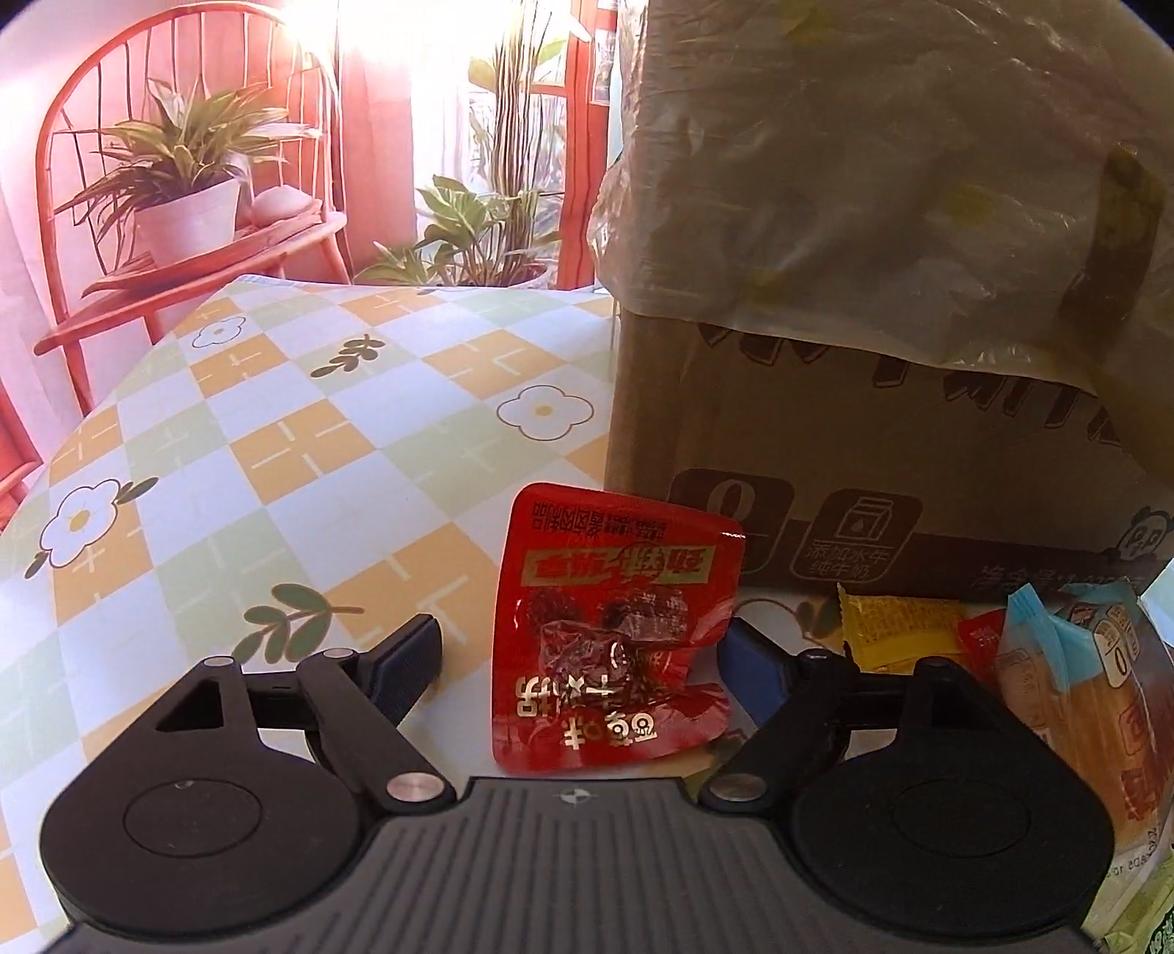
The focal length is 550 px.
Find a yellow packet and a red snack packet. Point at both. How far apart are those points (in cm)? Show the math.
Yellow packet: at (899, 632), depth: about 15.6 cm
Red snack packet: at (617, 624), depth: about 14.1 cm
Difference across the image: about 9.7 cm
Depth difference = 15.6 - 14.1 = 1.5 cm
Distance = sqrt(difference across the image^2 + depth difference^2) = sqrt(9.7^2 + 1.5^2) = 9.8 cm
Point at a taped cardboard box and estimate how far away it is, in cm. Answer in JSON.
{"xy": [844, 428], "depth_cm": 12.8}
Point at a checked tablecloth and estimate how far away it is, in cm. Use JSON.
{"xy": [294, 441], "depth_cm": 22.6}
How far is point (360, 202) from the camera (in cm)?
64.4
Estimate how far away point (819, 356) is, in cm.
11.5
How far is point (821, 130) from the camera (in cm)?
8.0
